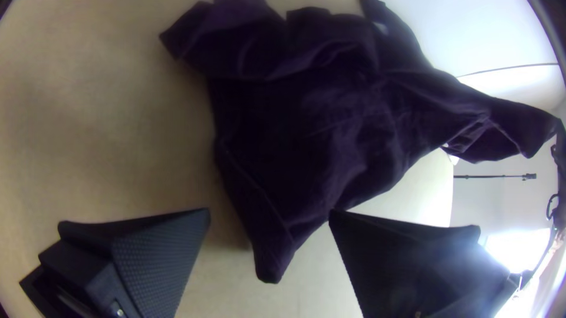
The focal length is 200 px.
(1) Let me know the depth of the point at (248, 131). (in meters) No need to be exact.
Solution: roughly 0.14 m
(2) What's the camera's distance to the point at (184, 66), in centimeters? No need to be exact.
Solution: roughly 13 cm
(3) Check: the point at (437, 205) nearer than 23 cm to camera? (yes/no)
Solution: no
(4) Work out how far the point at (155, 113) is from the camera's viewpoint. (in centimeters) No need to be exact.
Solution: roughly 12 cm
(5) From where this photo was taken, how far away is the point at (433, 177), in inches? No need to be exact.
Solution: roughly 15 in
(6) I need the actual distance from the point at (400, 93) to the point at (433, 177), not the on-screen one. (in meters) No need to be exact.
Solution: roughly 0.32 m
